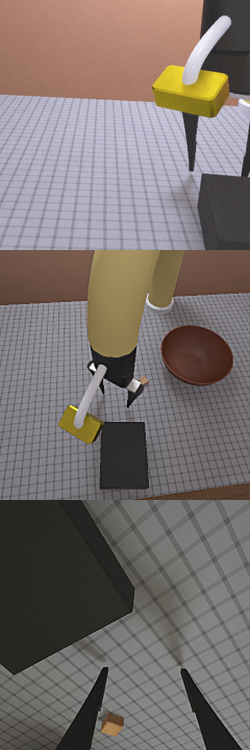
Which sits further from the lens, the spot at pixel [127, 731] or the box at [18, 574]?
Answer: The spot at pixel [127, 731].
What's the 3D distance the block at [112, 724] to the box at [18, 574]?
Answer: 166 mm.
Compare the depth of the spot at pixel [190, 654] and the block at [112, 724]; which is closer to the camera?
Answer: The spot at pixel [190, 654].
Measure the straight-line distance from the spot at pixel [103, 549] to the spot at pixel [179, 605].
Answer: 68 mm.
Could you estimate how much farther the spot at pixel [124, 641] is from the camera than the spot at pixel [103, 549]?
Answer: 52 mm.
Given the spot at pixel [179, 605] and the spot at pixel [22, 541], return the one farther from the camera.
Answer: The spot at pixel [179, 605].
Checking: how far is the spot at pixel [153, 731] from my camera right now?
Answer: 209 mm.
